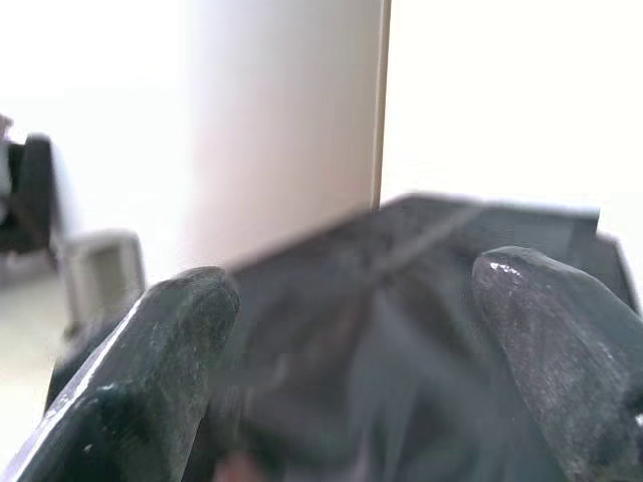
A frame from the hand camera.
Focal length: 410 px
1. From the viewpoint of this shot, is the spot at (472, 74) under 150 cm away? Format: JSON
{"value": true}
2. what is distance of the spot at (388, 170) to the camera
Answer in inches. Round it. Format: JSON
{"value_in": 34}
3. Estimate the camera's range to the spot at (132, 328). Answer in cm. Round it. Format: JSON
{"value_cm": 7}
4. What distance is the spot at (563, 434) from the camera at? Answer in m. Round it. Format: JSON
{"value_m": 0.07}
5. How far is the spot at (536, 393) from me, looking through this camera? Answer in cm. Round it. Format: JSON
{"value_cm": 8}
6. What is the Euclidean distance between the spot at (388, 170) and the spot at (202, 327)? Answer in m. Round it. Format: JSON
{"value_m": 0.82}
